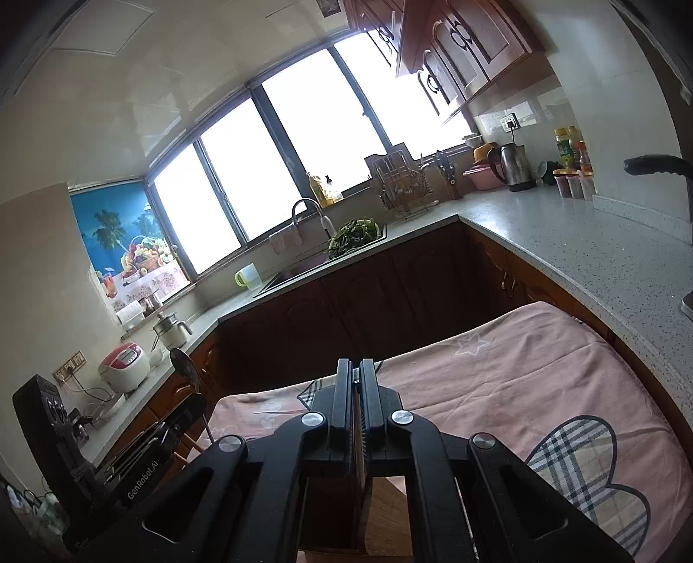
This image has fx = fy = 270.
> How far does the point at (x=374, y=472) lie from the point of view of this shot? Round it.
7 centimeters
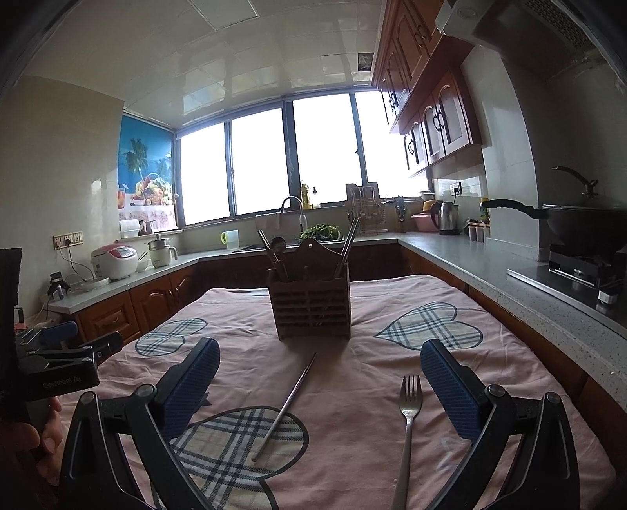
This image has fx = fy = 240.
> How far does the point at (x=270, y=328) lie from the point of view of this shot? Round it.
50 centimeters
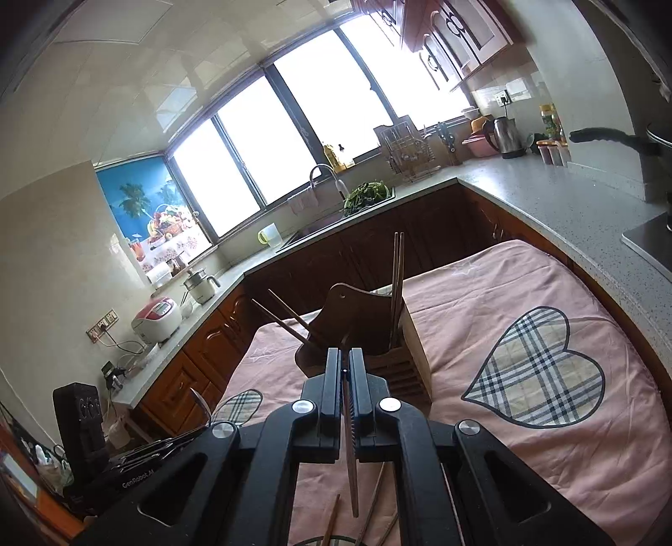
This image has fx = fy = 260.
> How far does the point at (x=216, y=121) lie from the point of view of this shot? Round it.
178 centimeters
